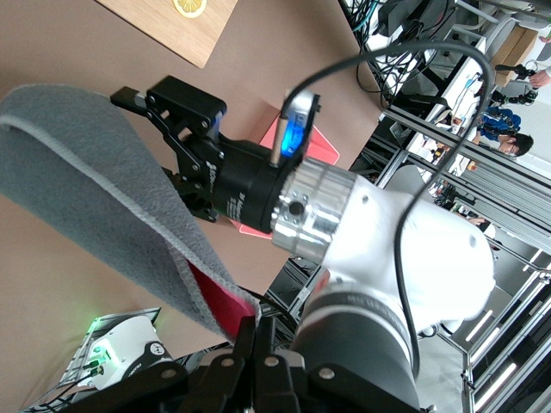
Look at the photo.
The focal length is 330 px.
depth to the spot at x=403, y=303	0.290 meters
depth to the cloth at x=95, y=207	0.245 meters
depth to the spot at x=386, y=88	1.224 meters
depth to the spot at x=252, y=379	0.111 meters
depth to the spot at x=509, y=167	1.156 meters
